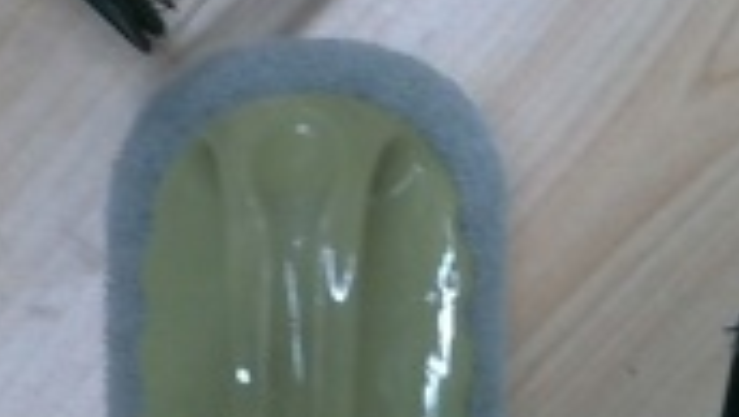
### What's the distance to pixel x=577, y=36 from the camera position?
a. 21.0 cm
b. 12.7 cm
a. 21.0 cm

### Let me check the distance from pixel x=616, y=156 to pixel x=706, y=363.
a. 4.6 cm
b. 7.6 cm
a. 4.6 cm

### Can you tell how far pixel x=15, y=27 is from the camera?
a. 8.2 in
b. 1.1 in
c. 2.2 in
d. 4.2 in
a. 8.2 in

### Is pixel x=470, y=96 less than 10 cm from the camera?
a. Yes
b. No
b. No

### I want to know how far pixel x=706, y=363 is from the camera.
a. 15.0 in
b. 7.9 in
b. 7.9 in

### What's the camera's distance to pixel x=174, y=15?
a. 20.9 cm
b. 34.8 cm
a. 20.9 cm

